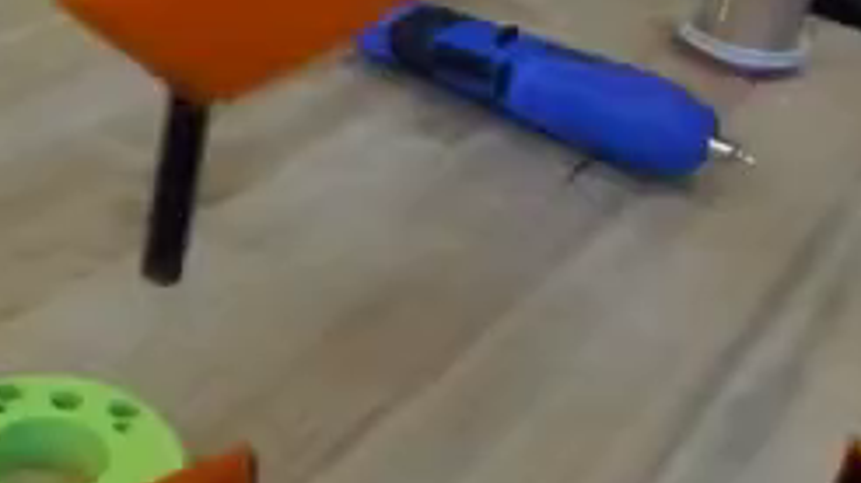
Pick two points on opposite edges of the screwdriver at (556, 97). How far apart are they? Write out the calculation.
Physical size ≈ 4.1 cm
Endpoints: (545, 131), (572, 51)
Size in pixels = √((572 − 545)² + (131 − 51)²) = 84 px
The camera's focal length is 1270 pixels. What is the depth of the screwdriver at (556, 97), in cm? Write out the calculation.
Depth = focal length × physical size / size in pixels = 1270 × 4.1 / 84 = 62.0 cm
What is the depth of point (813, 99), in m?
0.749
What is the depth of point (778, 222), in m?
0.620
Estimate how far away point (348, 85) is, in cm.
68.6
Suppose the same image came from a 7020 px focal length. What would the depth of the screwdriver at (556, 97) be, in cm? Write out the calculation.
Depth = focal length × physical size / size in pixels = 7020 × 4.1 / 84 = 342.6 cm
